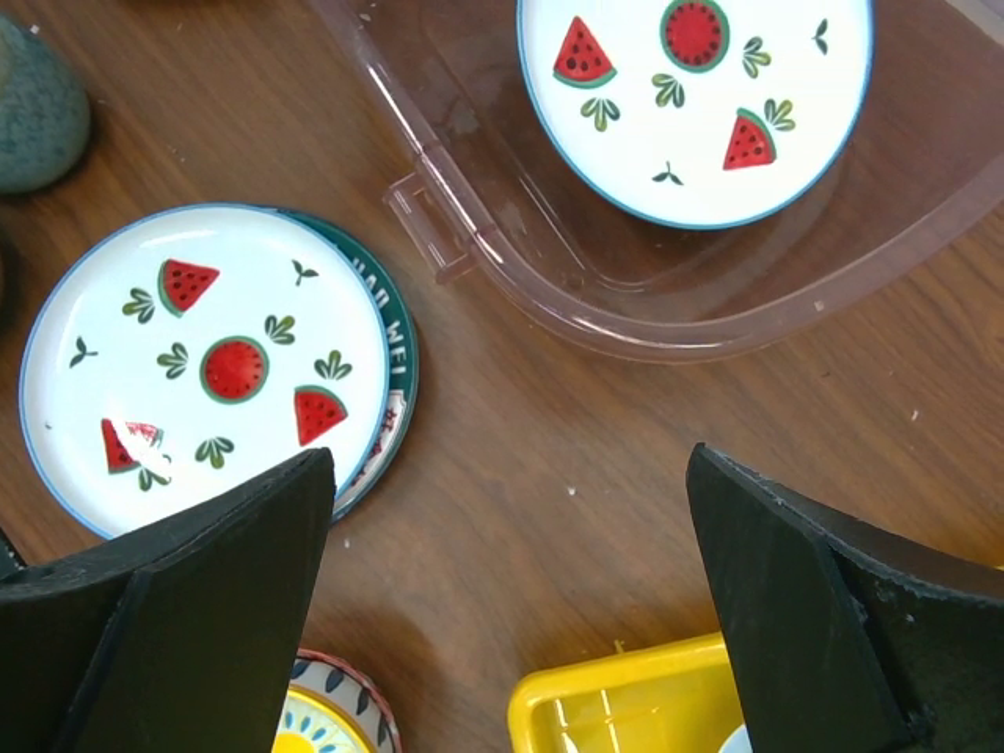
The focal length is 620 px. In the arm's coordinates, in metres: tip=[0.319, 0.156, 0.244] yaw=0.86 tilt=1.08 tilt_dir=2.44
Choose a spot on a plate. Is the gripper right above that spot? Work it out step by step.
Plate: pixel (210, 345)
Spot straight below the gripper: (524, 493)
Offset right in the image ≈ -0.184 m
Offset up in the image ≈ 0.085 m
Image right, in the arm's axes = (cos(yaw), sin(yaw)) = (cos(0.86), sin(0.86)) = (0.652, 0.758)
Image up, in the arm's axes = (-sin(yaw), cos(yaw)) = (-0.758, 0.652)
Move = offset right × image right + offset up × image up = -0.184 × (0.652, 0.758) + 0.085 × (-0.758, 0.652) = (-0.184, -0.084) m
Goal = tip + move = (0.319, 0.156) + (-0.184, -0.084) = (0.135, 0.072) m
Length of the move = √((-0.184)² + (-0.084)²) = 0.202 m
Lined up (within 0.02 m)? 0.202 ≥ 0.02, so no
